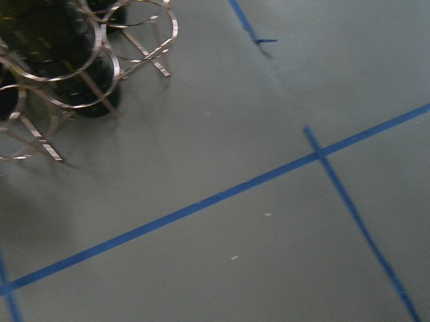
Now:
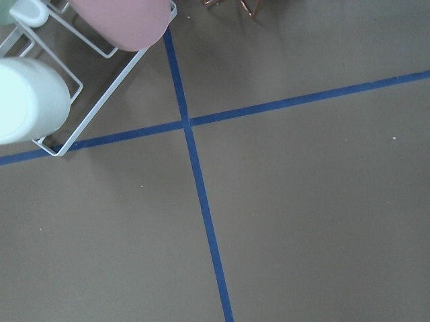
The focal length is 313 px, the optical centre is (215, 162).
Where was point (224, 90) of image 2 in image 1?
[42, 244]
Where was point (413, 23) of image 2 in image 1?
[229, 132]
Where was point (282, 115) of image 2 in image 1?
[107, 256]
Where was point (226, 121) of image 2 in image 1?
[47, 277]
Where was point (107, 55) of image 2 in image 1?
out of view
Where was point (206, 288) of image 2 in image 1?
out of view
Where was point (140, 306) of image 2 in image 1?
out of view
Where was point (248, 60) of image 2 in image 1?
[65, 206]
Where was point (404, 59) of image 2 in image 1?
[227, 169]
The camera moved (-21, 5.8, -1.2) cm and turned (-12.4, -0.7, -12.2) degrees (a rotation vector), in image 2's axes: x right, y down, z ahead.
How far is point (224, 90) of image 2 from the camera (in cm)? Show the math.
Match in image 1: (42, 244)
Lens distortion: small
Without the rotation = (42, 244) rotated by (12.4, 0.7, 12.2) degrees = (44, 138)
Shift in x = 44 - 224 = -180 px
Pixels from centre = 44 - 215 = -171 px
Depth = (focal length · move right - pixels from centre · move ahead) / shift = (313 · (-21) - (-171) · (-1.2)) / (-180) = (-6573 - 205.2) / (-180) = -6778.2 / (-180) = 37.7 cm
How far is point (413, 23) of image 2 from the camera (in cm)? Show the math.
Match in image 1: (229, 132)
Lens distortion: small
Without the rotation = (229, 132) rotated by (12.4, 0.7, 12.2) degrees = (247, 66)
Shift in x = 247 - 413 = -166 px
Pixels from centre = 247 - 215 = 32 px
Depth = (focal length · move right - pixels from centre · move ahead) / shift = (313 · (-21) - 32 · (-1.2)) / (-166) = (-6573 - (-38.4)) / (-166) = -6534.6 / (-166) = 39.4 cm
